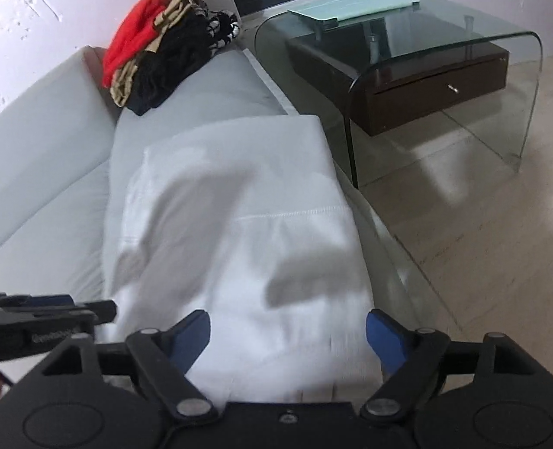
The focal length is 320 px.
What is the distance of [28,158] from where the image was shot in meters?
0.536

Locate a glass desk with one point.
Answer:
(495, 35)

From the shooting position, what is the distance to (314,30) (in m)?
0.639

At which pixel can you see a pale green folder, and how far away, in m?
(352,7), 0.689 m

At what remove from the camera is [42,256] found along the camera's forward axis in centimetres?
41.0

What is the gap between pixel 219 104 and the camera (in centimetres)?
41.0

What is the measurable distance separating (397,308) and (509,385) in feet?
0.618

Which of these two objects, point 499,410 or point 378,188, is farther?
point 378,188

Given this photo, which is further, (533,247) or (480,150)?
(480,150)

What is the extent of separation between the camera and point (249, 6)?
77.4 centimetres

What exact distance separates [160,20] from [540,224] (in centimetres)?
100.5

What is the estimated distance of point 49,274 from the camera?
371mm

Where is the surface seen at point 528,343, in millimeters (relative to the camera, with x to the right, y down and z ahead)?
(557, 256, 520)

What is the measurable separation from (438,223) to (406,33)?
47.9 centimetres

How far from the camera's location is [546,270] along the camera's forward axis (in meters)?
0.601

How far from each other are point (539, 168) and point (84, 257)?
1196 mm

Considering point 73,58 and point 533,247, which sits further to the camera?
point 533,247

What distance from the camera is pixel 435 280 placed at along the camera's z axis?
679mm

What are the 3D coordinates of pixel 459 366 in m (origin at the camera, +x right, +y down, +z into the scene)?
(0.050, 0.039, 0.073)
